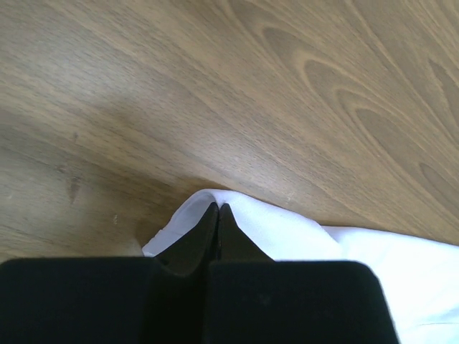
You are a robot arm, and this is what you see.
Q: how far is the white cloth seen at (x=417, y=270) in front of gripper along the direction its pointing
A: That'd be 2.2 cm.
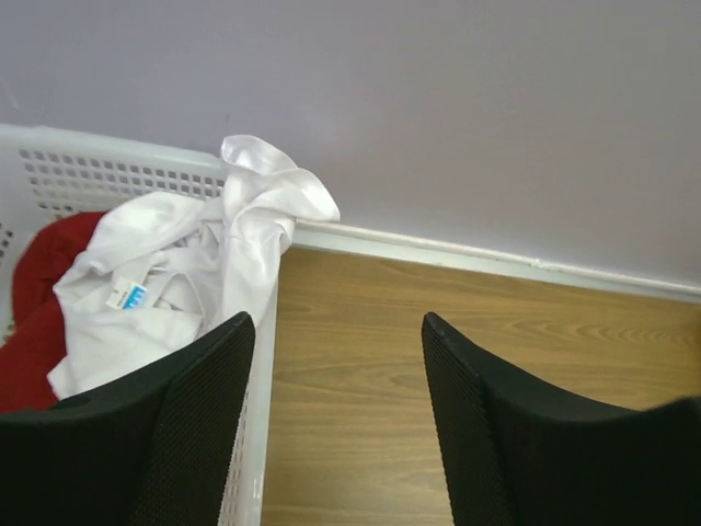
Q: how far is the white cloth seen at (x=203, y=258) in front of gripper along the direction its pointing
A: That'd be 16.1 cm.
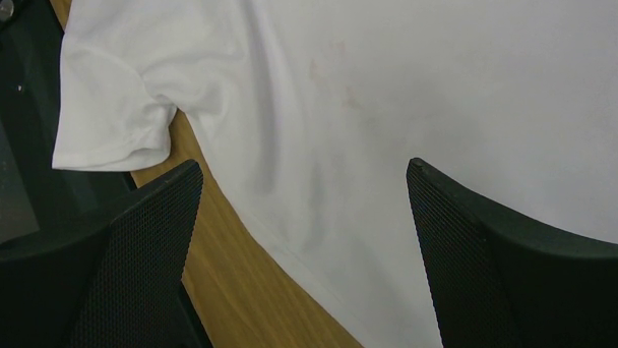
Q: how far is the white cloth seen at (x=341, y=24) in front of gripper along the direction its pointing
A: That'd be 15.7 cm.
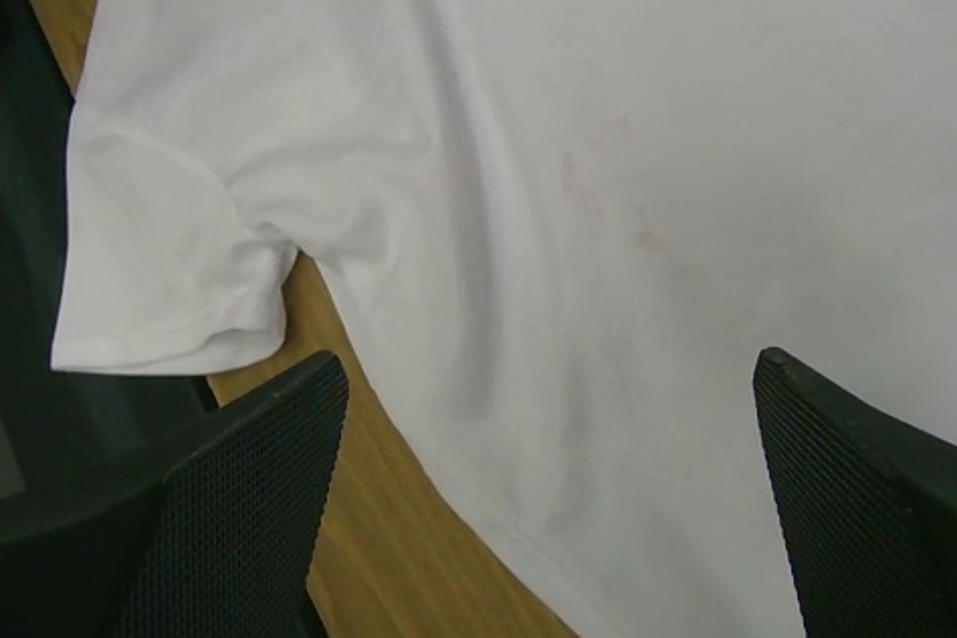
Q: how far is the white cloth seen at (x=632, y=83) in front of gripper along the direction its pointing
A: That'd be 15.5 cm.
